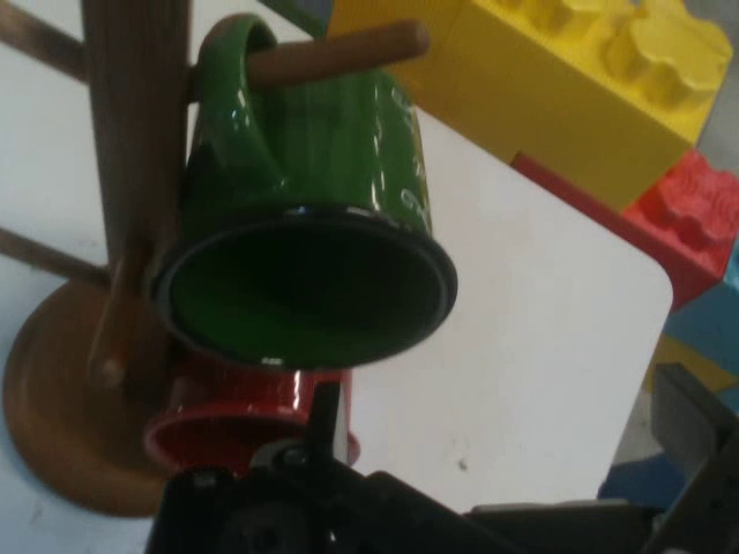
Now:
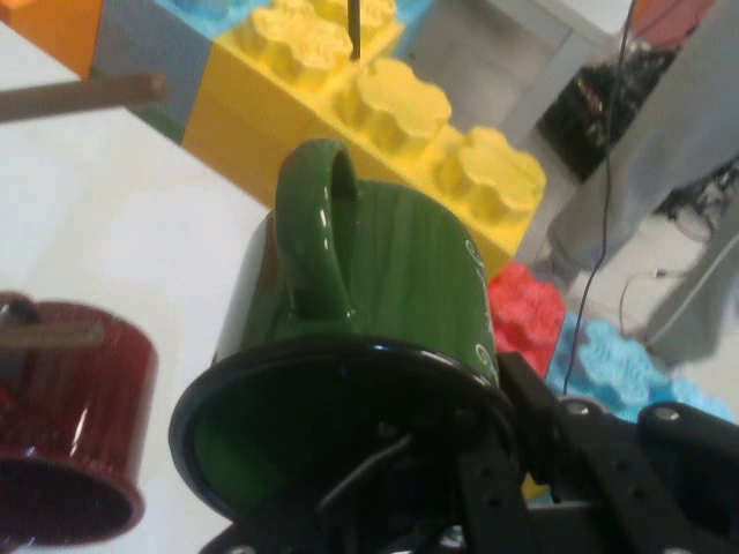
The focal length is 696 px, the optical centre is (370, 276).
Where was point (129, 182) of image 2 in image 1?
hidden
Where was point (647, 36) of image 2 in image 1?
out of view
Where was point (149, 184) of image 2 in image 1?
hidden
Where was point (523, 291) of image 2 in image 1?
[699, 182]
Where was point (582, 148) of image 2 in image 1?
out of view
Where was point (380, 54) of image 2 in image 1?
out of view
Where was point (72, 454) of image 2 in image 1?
[290, 405]
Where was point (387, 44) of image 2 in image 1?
out of view
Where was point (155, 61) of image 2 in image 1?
out of view
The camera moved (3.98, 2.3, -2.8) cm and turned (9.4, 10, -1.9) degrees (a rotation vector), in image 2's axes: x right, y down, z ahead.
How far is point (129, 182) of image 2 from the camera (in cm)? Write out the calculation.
Match in image 1: hidden, so can't triangulate
Depth ≈ 54.9 cm
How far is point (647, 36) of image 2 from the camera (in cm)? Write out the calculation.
Match in image 1: out of view, so can't triangulate
Depth ≈ 243.8 cm
